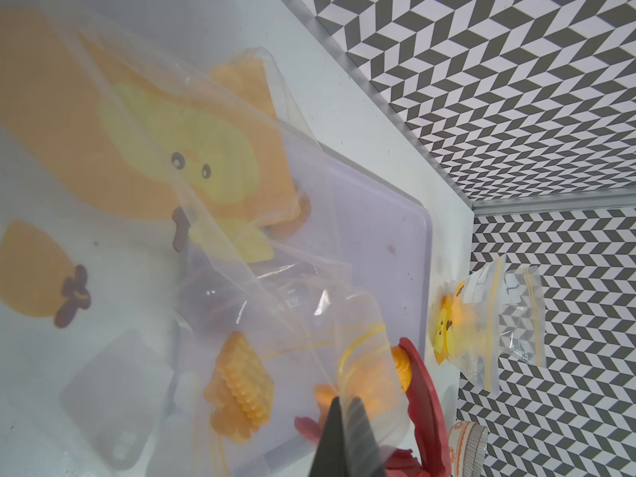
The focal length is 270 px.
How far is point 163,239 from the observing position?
180mm

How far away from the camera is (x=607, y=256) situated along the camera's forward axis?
559mm

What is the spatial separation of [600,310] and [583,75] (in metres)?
0.514

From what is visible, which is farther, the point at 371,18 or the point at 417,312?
the point at 417,312

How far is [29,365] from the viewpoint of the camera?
0.456 ft

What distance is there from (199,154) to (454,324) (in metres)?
0.476

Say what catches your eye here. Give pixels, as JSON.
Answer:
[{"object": "ridged yellow cookie", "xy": [245, 383]}]

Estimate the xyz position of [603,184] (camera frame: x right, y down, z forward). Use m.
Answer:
(0.605, -0.108, 0.549)

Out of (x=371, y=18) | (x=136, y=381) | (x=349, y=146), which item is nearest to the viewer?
(x=136, y=381)

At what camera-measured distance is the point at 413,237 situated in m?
0.453

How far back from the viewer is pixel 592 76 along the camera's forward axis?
1.005ft

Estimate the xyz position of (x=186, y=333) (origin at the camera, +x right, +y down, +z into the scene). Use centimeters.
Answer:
(-9.2, 6.3, 18.8)

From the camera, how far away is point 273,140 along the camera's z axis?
0.797 ft

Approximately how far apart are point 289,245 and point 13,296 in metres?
0.176

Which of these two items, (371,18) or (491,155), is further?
(491,155)

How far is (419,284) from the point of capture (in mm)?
468

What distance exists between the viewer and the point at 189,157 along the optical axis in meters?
0.187

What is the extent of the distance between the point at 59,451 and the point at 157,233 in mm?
120
